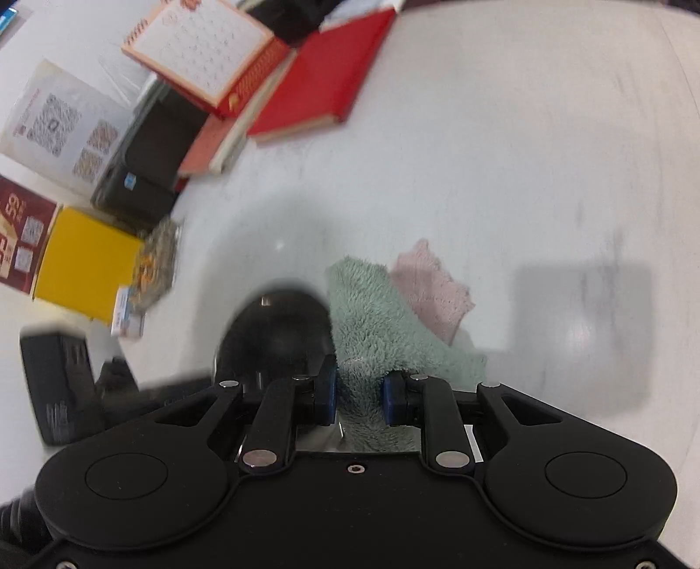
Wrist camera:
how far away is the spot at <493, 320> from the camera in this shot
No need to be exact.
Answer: Around 19 centimeters.
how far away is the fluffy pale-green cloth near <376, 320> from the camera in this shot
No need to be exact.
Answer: Around 13 centimeters.
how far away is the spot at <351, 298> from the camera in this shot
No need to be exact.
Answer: Around 14 centimeters.
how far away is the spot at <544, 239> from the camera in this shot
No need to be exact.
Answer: Around 18 centimeters.
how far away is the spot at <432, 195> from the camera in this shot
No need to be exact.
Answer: Around 24 centimeters.
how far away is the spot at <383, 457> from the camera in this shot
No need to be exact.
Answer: Around 6 centimeters.
